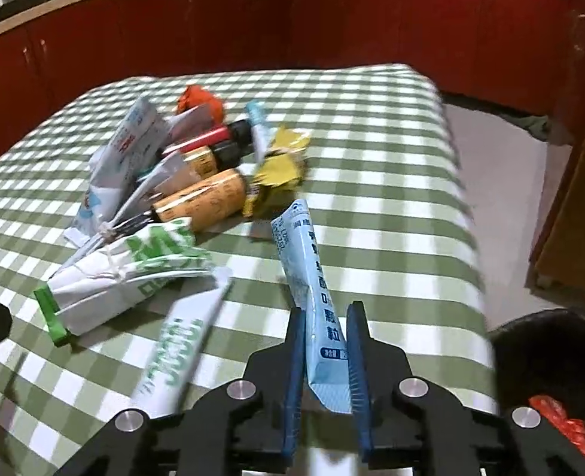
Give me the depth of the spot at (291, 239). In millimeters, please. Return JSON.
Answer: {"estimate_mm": 144}
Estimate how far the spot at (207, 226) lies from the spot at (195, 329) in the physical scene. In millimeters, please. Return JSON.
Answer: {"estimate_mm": 68}
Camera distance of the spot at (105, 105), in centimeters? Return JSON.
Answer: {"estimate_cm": 40.8}
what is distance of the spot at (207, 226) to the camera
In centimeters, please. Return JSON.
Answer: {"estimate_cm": 19.4}
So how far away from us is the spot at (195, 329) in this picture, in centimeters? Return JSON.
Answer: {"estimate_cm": 14.1}
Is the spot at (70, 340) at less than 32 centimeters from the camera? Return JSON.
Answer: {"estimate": true}
